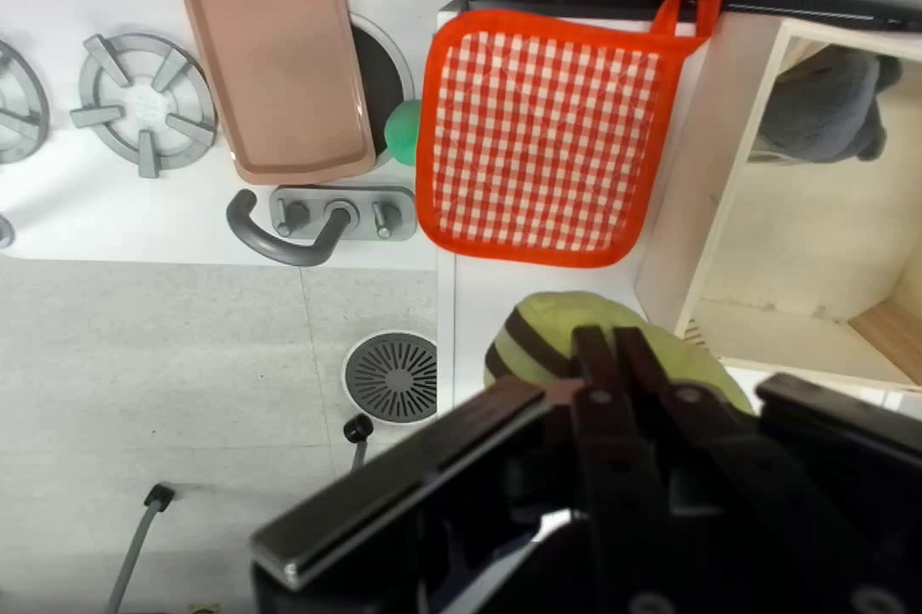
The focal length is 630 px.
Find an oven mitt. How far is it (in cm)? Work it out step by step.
Pixel: (821, 126)
Opposite edges: (815, 162), (842, 47)
Span in the image = √((842 − 815)² + (162 − 47)²) = 118 px
Physical span ≈ 4.1 cm
Distance = focal length × physical span / span in the image = 630 × 4.1 / 118 = 21.9 cm
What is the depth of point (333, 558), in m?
0.079
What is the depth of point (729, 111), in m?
0.233
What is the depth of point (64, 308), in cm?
125.6
